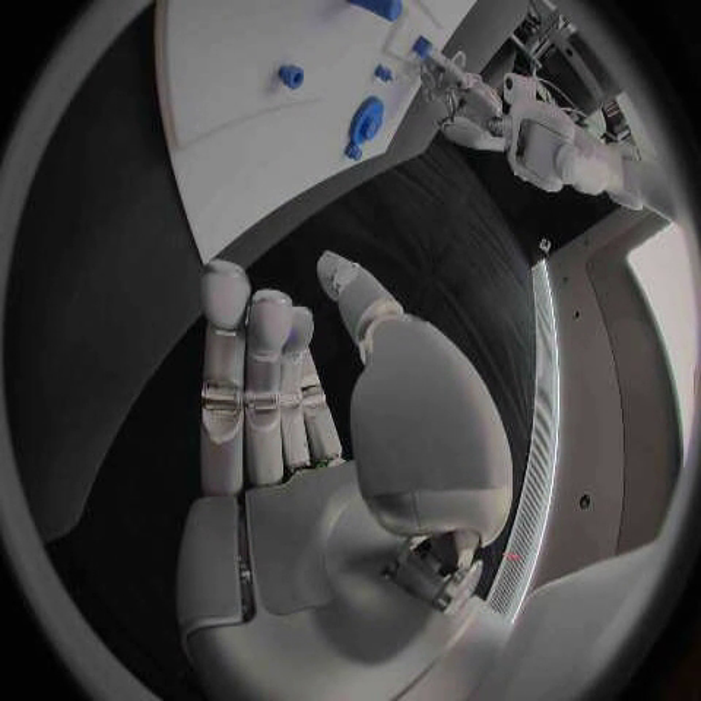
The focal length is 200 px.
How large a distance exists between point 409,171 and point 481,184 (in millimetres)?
1624

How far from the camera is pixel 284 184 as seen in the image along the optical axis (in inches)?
7.40

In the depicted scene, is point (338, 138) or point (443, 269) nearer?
point (338, 138)

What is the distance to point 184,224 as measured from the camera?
12.2 cm

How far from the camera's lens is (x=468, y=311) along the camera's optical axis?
106.8 cm

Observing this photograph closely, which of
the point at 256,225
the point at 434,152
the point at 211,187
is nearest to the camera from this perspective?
the point at 211,187

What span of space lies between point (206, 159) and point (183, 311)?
147 millimetres

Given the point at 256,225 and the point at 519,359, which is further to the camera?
the point at 519,359

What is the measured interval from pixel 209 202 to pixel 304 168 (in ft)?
0.402

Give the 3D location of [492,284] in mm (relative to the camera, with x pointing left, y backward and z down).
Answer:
(-1195, -1300, -423)

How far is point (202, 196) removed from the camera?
0.113 metres

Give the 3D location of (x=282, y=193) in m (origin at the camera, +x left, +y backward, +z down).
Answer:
(0.074, -0.198, -0.147)

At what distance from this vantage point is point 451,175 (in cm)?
151.8

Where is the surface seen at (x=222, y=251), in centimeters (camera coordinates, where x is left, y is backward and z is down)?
(14.0, -18.9, -8.9)

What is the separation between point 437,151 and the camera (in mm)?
1565

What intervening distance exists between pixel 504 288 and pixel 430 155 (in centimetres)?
122.3

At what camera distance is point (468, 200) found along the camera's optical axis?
151.0 centimetres

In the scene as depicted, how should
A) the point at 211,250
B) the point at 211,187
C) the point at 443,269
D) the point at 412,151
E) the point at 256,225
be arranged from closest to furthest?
the point at 211,187
the point at 211,250
the point at 256,225
the point at 412,151
the point at 443,269

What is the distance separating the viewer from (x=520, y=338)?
1346mm

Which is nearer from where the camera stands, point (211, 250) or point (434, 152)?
point (211, 250)

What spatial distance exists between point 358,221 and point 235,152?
0.866 meters

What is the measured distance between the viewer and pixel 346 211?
868 millimetres

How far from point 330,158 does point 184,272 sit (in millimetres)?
213
